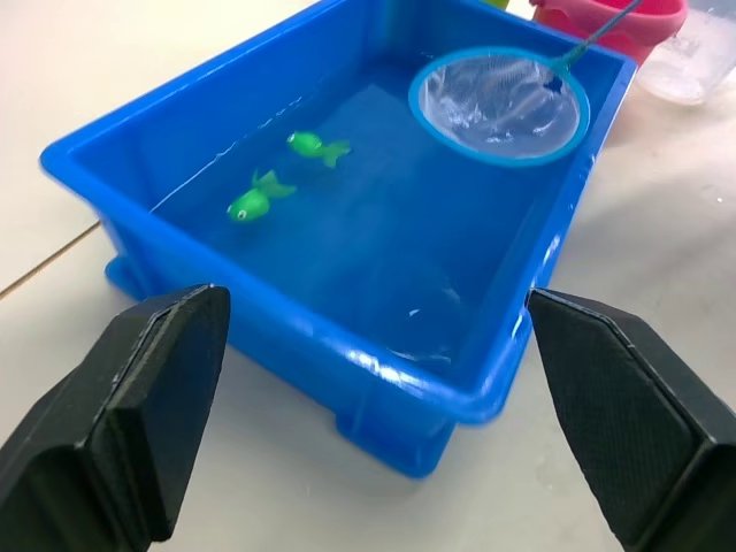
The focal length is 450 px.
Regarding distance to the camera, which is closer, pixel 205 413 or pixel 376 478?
pixel 205 413

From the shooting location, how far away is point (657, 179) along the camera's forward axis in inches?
14.04

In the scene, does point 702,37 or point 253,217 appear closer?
point 253,217

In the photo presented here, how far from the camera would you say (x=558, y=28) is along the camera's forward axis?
0.355m

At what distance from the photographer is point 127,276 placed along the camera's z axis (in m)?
0.214

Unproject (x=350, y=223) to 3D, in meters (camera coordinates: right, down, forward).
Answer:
(-0.009, -0.029, 0.253)

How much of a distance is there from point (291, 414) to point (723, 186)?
39.2 centimetres

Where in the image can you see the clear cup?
[697, 63]

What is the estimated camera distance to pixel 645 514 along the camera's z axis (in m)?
0.064

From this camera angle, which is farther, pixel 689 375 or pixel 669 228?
pixel 669 228

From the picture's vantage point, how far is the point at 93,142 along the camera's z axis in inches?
7.07

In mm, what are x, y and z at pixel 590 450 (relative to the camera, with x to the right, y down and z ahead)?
(38, 30, 76)

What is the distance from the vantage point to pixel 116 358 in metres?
0.064

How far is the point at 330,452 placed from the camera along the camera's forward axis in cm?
18.7

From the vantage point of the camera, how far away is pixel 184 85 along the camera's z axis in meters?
0.204

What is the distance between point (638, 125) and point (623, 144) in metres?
0.041

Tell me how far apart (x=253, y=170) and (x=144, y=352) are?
0.211m

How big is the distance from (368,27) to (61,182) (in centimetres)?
24.9
